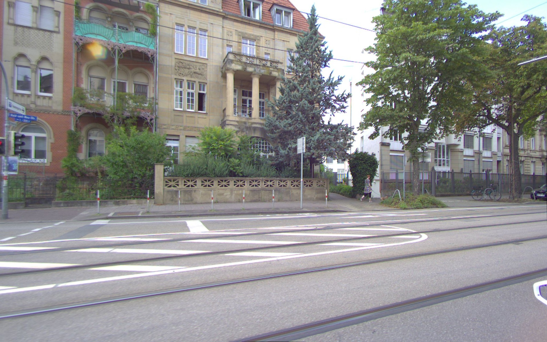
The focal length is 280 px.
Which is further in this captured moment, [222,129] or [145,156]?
[222,129]

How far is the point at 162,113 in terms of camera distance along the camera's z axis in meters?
20.1

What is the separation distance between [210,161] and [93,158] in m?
6.27

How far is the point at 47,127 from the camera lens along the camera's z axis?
17.2 metres

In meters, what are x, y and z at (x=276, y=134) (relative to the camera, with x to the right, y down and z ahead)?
(0.06, -2.59, 19.55)

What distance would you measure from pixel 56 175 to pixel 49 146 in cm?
268

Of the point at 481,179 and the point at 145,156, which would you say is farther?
the point at 481,179

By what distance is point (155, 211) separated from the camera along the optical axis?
1158 cm

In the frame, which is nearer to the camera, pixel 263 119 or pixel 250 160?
pixel 250 160

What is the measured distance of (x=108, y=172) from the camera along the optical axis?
13.9m

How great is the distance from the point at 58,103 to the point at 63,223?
1238cm

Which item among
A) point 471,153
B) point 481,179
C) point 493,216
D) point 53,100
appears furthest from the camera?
point 471,153

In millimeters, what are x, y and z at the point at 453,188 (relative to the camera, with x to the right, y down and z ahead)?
(15708, 1302, 24789)

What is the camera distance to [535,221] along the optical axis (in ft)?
30.1

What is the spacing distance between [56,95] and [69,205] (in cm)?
891

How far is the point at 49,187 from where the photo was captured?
14985mm

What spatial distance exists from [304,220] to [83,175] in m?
14.1

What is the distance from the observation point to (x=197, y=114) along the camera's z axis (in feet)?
69.6

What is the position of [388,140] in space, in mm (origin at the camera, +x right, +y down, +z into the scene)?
(11911, -3349, 29533)

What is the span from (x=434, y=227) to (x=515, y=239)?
5.88ft

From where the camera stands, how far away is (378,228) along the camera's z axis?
7762 millimetres

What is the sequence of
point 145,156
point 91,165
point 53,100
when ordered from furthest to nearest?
point 53,100 → point 91,165 → point 145,156

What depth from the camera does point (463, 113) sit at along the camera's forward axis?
67.3ft
